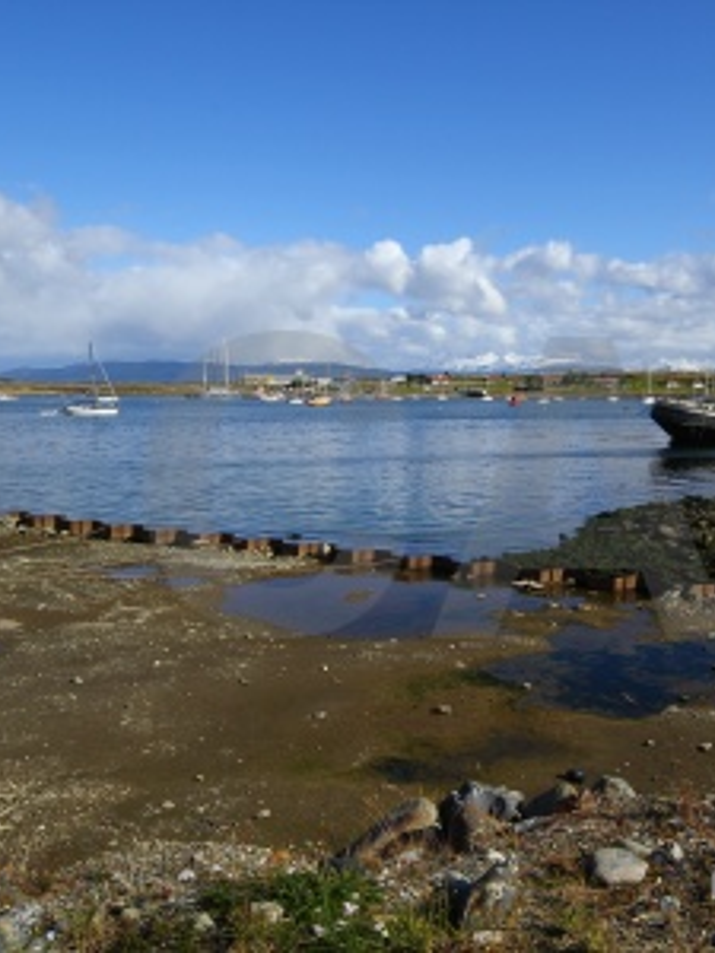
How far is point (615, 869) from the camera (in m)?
5.730
